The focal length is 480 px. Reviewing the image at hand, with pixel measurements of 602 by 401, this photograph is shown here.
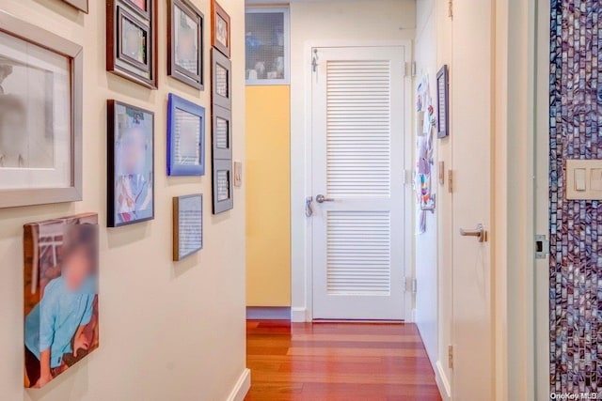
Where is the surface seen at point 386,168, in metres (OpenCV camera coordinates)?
(0.66, -0.25, 3.75)

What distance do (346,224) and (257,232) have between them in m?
0.71

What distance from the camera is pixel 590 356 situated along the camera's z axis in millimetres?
1324

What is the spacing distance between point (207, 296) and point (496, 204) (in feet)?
3.67

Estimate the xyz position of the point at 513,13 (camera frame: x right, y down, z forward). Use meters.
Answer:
(0.59, -0.52, 1.35)

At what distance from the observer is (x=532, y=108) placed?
51.8 inches

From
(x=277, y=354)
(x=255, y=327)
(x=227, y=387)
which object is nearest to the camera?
(x=227, y=387)

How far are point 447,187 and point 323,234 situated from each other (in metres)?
1.57

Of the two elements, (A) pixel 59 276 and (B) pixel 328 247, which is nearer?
(A) pixel 59 276

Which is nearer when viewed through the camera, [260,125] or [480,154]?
[480,154]

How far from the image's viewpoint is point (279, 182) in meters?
3.80

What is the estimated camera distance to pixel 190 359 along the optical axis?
1.72 metres

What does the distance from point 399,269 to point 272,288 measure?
1.00m

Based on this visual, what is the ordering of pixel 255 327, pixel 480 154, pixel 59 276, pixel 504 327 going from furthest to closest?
pixel 255 327 > pixel 480 154 > pixel 504 327 > pixel 59 276

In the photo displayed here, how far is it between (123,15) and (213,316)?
122 cm

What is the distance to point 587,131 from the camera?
1311mm

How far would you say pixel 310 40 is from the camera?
3730 millimetres

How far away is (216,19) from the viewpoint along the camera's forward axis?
1.98m

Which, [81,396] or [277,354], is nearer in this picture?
[81,396]

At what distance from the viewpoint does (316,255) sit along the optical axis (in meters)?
3.77

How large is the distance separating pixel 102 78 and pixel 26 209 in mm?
395

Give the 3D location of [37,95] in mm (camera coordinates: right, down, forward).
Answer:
(-472, -188, 865)

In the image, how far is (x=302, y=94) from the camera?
3.75 meters
